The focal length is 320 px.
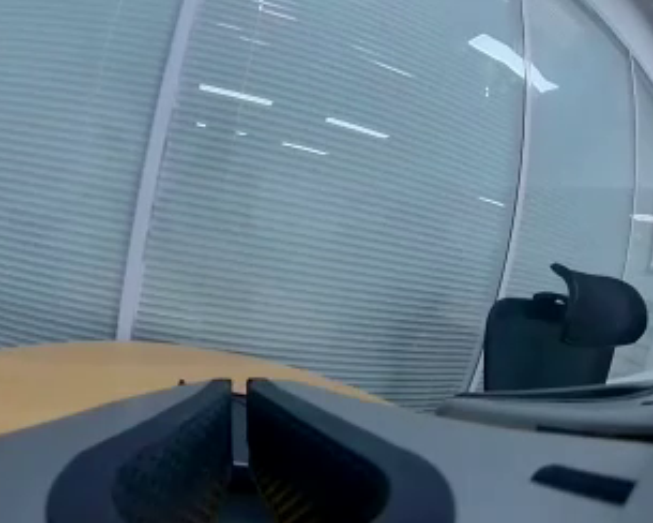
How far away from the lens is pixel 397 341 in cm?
92.6

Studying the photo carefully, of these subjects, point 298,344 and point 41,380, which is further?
point 298,344

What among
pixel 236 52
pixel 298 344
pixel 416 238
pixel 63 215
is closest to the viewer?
pixel 63 215

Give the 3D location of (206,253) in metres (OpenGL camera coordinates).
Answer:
(-0.259, 0.014, -0.671)

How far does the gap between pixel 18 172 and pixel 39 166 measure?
0.180 feet

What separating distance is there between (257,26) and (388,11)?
1.260 feet

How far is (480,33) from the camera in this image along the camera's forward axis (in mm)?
907

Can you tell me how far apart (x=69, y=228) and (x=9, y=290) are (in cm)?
21.5

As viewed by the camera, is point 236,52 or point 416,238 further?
point 416,238

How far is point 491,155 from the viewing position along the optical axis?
975 millimetres

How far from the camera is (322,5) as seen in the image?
683 mm

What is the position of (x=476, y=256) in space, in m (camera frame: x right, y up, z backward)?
(0.461, 0.011, -1.003)

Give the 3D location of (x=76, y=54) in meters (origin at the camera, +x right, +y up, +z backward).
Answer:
(-0.518, 0.452, -0.475)

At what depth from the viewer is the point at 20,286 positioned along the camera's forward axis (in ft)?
1.670

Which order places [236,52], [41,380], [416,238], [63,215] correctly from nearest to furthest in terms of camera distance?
[41,380] < [63,215] < [236,52] < [416,238]

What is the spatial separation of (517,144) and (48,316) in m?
1.436

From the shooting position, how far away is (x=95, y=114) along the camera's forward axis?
0.520 meters

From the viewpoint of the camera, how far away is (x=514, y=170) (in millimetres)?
1031

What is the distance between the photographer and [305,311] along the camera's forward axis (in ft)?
2.598

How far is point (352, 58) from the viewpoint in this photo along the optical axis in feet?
2.420

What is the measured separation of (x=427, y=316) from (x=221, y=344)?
580mm

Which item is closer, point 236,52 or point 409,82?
point 236,52

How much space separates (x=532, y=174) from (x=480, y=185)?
0.929 feet
